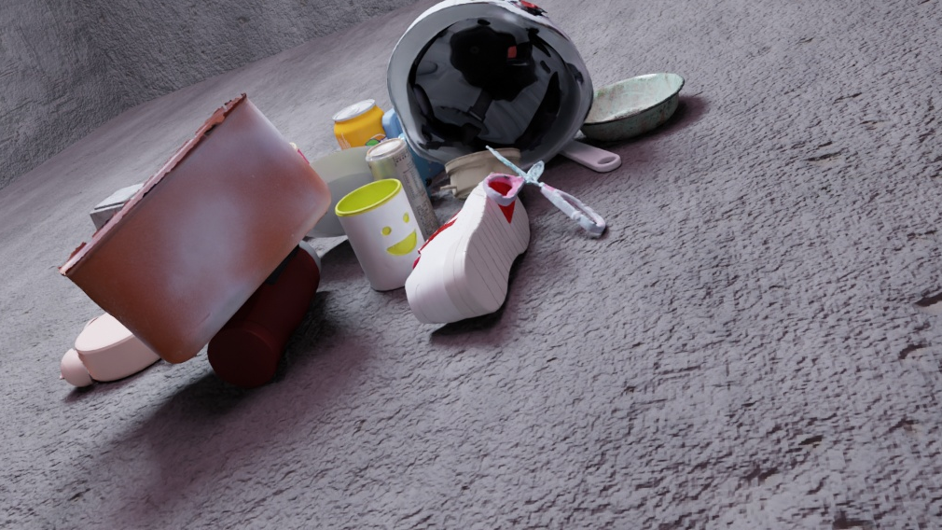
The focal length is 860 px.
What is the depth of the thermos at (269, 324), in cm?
96.7
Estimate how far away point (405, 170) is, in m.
1.02
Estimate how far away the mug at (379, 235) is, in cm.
99.8
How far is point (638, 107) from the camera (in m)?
1.13
